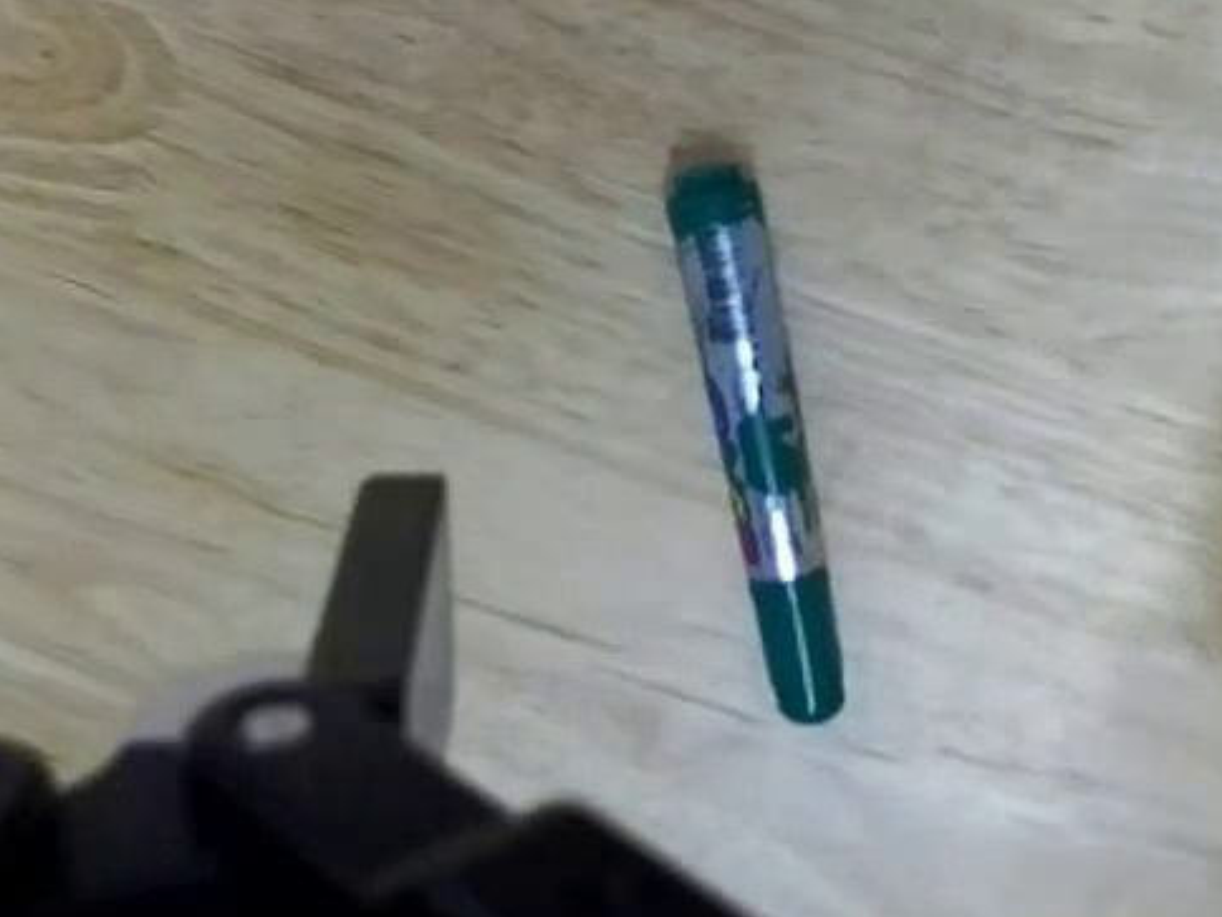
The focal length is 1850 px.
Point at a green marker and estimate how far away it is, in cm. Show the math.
Pixel: (718, 221)
Endpoints: (704, 163), (826, 718)
Apparent size = sqrt((826 - 704)^2 + (718 - 163)^2) = 568 px
True size: about 12.0 cm
Distance from the camera = focal length * true size / apparent size = 1850 * 12.0 / 568 = 39.1 cm
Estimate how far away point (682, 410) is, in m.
0.398
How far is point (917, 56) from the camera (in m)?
0.384
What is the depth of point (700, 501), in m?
0.400
